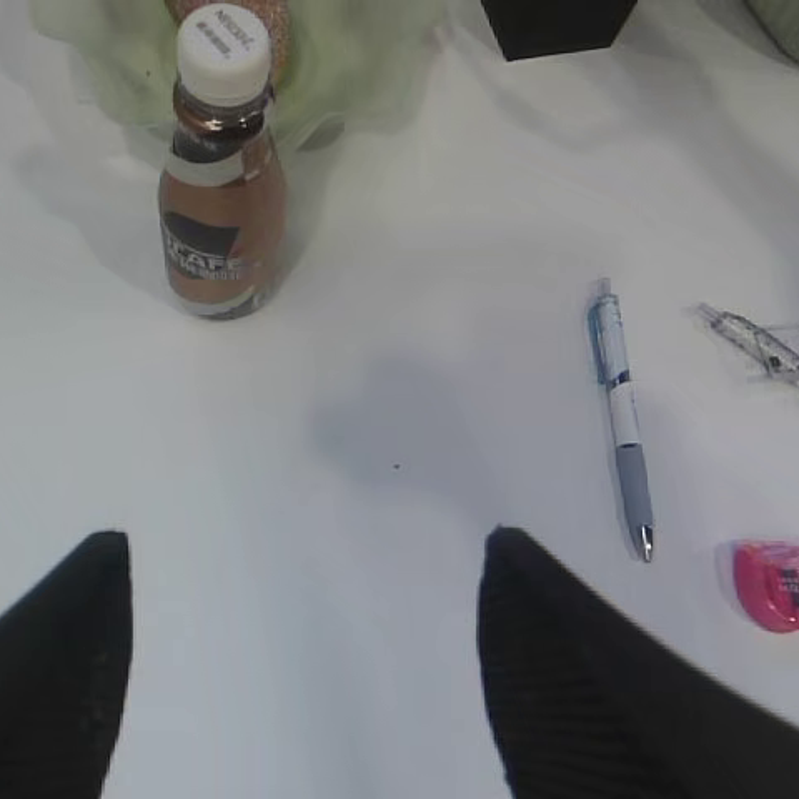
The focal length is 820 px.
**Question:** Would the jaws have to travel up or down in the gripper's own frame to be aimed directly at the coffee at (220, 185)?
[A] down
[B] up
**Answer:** [B] up

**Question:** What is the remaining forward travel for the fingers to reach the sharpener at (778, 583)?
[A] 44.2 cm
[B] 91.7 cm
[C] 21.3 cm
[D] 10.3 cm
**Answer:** [C] 21.3 cm

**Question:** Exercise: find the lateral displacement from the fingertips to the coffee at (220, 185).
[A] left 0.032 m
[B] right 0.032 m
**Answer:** [A] left 0.032 m

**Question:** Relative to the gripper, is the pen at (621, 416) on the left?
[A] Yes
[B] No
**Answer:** [B] No

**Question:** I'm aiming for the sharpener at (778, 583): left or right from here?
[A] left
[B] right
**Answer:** [B] right

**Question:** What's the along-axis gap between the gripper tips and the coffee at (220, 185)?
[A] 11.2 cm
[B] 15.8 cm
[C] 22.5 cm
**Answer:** [C] 22.5 cm

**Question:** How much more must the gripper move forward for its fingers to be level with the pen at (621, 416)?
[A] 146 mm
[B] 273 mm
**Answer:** [B] 273 mm

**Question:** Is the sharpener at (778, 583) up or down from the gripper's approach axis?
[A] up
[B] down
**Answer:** [B] down

